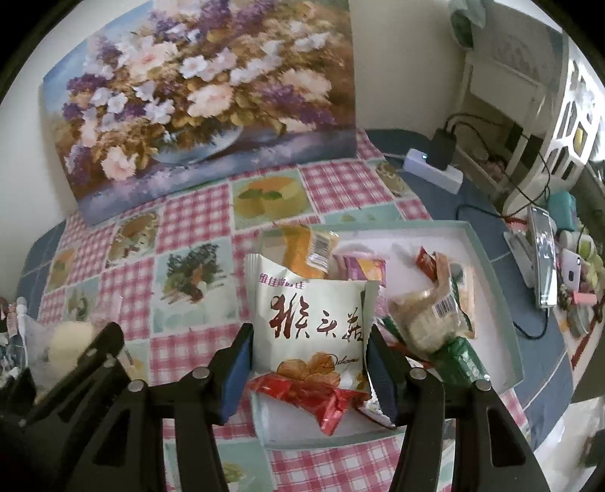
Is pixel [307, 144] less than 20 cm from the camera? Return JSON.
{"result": false}

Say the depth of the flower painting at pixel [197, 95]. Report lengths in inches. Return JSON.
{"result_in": 10.3}

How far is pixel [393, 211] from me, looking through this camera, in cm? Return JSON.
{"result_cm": 31.9}

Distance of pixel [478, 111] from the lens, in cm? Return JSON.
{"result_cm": 38.4}

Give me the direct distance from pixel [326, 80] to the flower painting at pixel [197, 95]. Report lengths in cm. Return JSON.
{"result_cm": 21.0}

